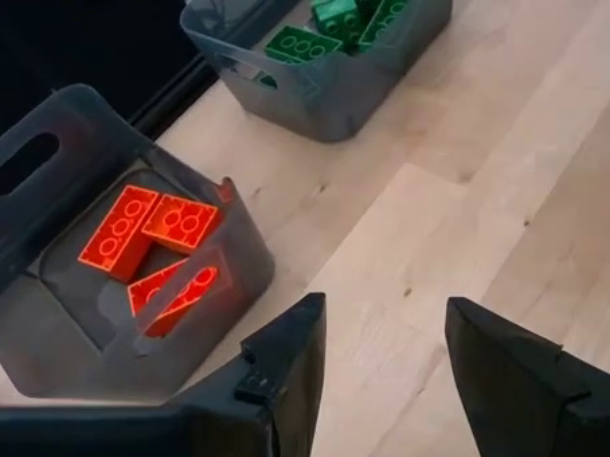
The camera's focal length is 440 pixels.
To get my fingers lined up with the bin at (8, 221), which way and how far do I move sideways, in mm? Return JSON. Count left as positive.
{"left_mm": 254}
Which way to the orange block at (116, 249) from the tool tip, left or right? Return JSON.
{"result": "left"}
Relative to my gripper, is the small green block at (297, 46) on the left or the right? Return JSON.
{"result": "left"}
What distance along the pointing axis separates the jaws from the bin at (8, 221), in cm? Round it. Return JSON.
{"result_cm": 20}
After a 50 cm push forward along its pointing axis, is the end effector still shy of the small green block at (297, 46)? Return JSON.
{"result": false}
